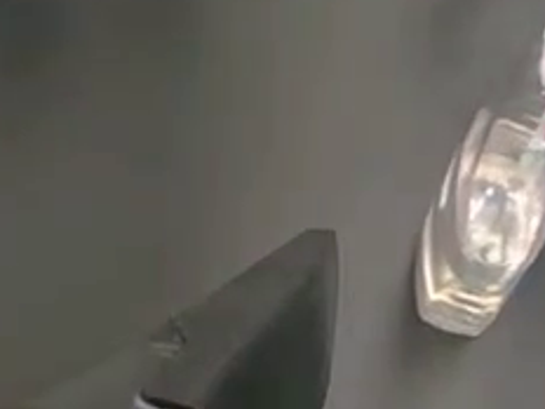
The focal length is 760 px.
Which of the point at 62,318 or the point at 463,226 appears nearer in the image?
the point at 463,226

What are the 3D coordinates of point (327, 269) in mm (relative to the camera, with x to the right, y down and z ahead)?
(7, 8, 99)

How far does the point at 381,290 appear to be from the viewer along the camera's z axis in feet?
1.456

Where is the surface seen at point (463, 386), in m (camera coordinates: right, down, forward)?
(0.106, 0.101, 0.419)

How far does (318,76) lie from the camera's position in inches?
20.07

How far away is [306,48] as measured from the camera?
52.0cm

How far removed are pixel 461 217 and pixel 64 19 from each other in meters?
0.315

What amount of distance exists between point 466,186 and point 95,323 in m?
0.215

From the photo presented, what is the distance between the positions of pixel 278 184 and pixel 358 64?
0.106 meters

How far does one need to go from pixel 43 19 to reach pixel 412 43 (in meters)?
0.245

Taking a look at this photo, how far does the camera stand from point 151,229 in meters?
0.462

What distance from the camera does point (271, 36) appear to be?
52.5cm

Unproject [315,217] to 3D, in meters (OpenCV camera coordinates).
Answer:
(0.027, 0.007, 0.465)

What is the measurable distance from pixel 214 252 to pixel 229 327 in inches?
14.92

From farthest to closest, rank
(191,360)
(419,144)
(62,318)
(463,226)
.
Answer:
(419,144)
(62,318)
(463,226)
(191,360)

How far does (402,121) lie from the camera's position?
0.494m

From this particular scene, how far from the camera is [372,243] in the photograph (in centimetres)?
45.6

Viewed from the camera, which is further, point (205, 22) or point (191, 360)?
point (205, 22)

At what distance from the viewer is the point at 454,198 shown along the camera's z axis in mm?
360

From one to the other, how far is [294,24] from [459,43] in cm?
11.7

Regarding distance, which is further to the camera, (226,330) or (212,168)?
(212,168)

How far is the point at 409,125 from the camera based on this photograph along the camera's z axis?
19.41 inches

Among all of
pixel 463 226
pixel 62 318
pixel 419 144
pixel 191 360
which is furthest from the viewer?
pixel 419 144
